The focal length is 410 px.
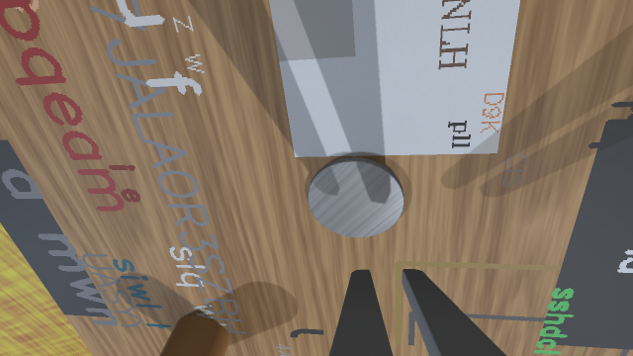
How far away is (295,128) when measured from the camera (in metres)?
0.102

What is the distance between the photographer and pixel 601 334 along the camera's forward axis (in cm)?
12.6

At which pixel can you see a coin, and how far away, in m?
[356,197], 0.108 m

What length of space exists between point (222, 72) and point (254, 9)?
0.056 ft

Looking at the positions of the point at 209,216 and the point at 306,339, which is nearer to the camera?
the point at 209,216

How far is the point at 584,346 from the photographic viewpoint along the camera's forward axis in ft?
0.428

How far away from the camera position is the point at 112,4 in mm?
91

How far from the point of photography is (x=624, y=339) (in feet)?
0.413

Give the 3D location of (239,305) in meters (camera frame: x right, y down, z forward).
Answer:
(-0.027, 0.045, 0.145)

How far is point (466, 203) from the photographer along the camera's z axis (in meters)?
0.107

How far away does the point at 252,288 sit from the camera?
0.456 ft

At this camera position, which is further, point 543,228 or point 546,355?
point 546,355

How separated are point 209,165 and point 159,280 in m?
0.057

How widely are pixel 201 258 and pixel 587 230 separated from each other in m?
0.112

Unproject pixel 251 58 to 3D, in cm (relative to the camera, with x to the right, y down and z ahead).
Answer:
(-1.5, -2.7, 9.3)

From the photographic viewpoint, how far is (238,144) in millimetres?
107

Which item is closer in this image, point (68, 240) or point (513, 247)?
point (513, 247)
